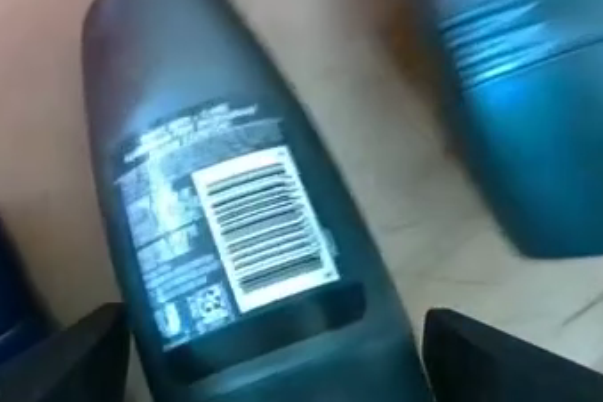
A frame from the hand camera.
### Say whether the barcoded grey bottle seen at x=219, y=225 is left of the gripper.
yes

### How should the TCP move vertically in its camera image, up or down, to point straight at the barcoded grey bottle seen at x=219, y=225?
up

